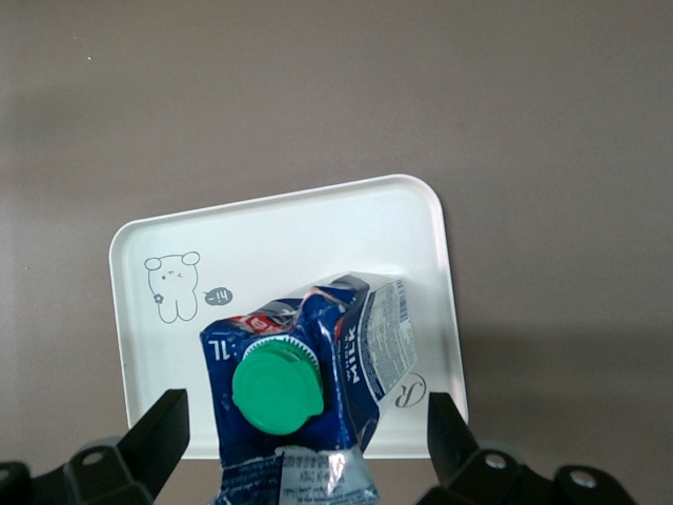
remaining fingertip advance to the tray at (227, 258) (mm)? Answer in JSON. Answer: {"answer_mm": 207}
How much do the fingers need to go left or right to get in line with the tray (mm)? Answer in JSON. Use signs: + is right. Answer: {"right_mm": -87}
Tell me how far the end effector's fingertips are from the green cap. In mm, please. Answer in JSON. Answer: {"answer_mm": 30}
